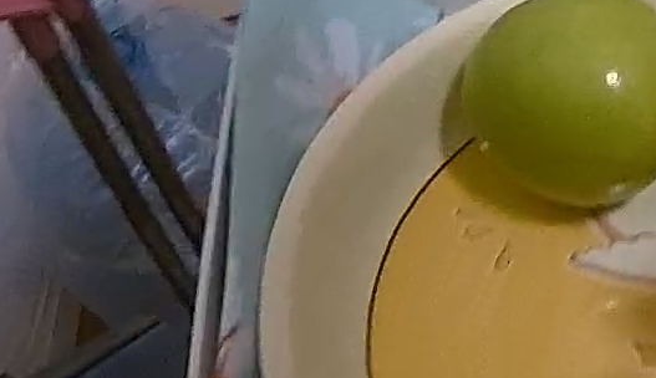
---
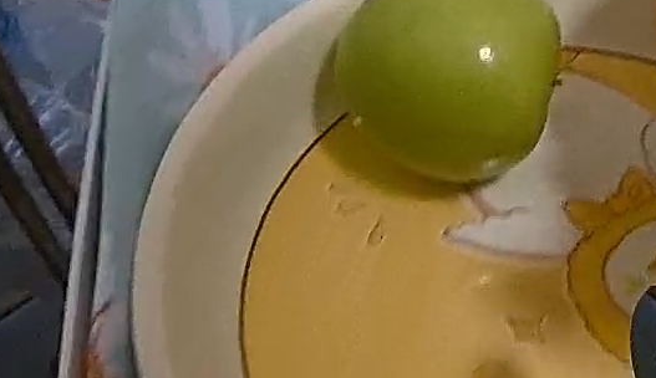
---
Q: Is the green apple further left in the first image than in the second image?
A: no
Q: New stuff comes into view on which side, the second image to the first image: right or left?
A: left
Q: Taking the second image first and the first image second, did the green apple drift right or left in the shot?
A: right
